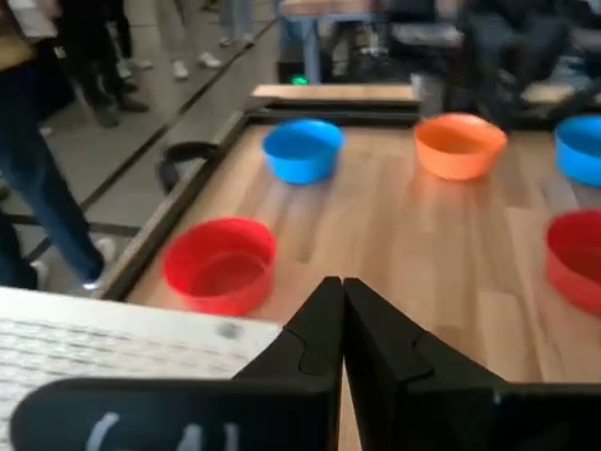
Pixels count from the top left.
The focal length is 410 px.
Operator: Work out how far the surface at (x=410, y=244) is from the camera's viewpoint. In millimetres, please.
Robot: around 472 millimeters
Operator: Does the surface at (x=51, y=177) appear closer to the camera than the surface at (x=415, y=340) in this picture?
Robot: no
Operator: Note to self: check how much farther the surface at (x=269, y=50) is from the camera than the surface at (x=511, y=226). In millimetres, please.
Robot: around 3501 millimeters
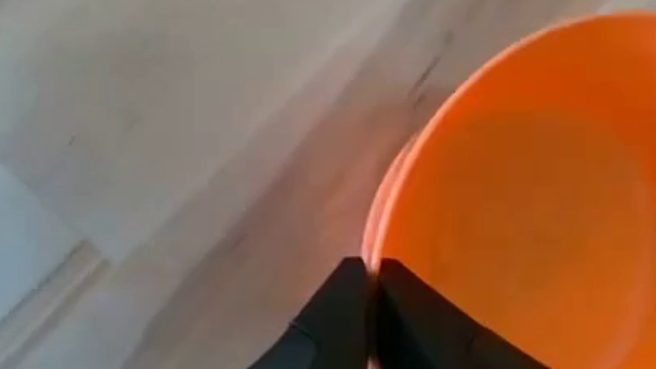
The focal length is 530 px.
Operator: Work out how far the surface at (x=103, y=320) is from the camera's viewpoint. In millimetres, please.
Robot: around 135 millimeters
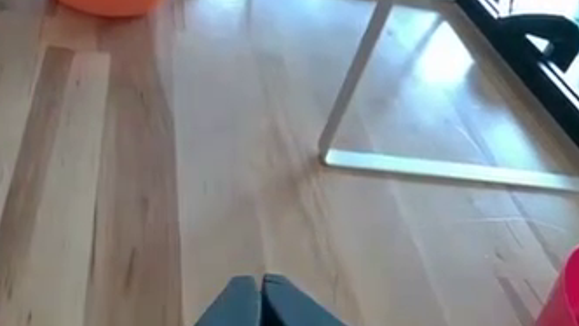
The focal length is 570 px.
Operator: Work out how far the surface at (x=225, y=183) is from the camera's viewpoint. In millimetres, please.
Robot: around 322 millimeters
